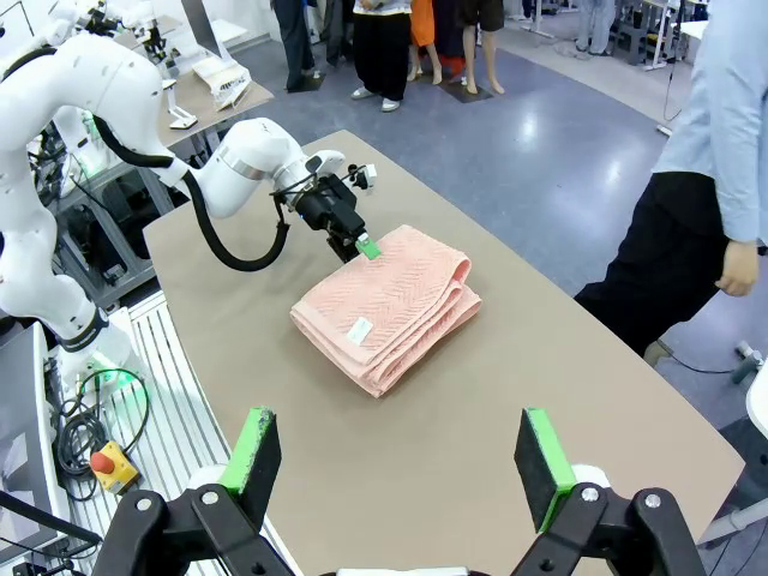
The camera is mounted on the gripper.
Along the image's vertical axis, the towel at (377, 315) is displaced from the red button at (102, 465) in this direction: up.
Since the red button at (102, 465) won't move, the white tag at (358, 330) must go to the left in the image to meet it.
For the white tag at (358, 330) versus the red button at (102, 465) in the camera frame, the vertical direction is up.
